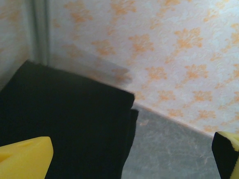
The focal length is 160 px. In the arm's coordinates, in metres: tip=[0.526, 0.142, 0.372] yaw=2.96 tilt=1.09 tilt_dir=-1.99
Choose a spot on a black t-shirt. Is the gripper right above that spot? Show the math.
Black t-shirt: at (61, 121)
Where the gripper would land: (76, 171)
Error right in the picture ≈ -0.041 m
Error up in the picture ≈ 0.081 m
Picture right, in the arm's axes = (cos(yaw), sin(yaw)) = (cos(2.96), sin(2.96)) = (-0.984, 0.181)
Picture up, in the arm's axes = (-sin(yaw), cos(yaw)) = (-0.181, -0.984)
Move = error right * picture right + error up * picture up = -0.041 * (-0.984, 0.181) + 0.081 * (-0.181, -0.984) = (0.026, -0.087) m
New position = tip + move = (0.526, 0.142) + (0.026, -0.087) = (0.552, 0.055) m
Distance to move = sqrt(0.026^2 + (-0.087)^2) = 0.091 m
Lined up (within 0.02 m)? 0.091 >= 0.02, so no
